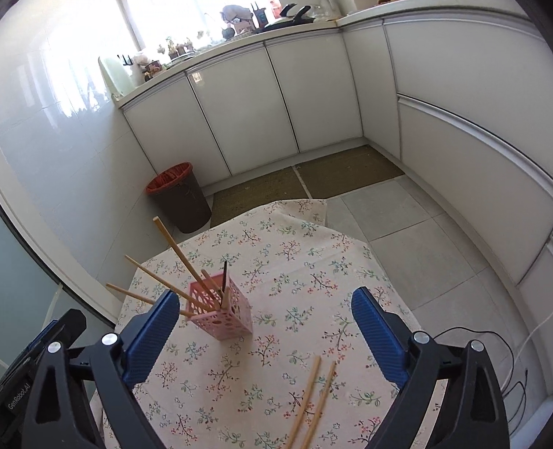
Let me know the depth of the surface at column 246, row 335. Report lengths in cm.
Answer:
35.5 cm
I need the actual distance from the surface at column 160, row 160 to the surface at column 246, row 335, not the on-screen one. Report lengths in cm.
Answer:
110.1 cm
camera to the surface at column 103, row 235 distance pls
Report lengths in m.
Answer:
0.636 m
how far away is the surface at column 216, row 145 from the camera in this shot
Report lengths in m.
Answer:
1.117 m
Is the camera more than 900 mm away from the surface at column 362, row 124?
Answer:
yes
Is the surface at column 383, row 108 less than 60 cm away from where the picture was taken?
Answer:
no
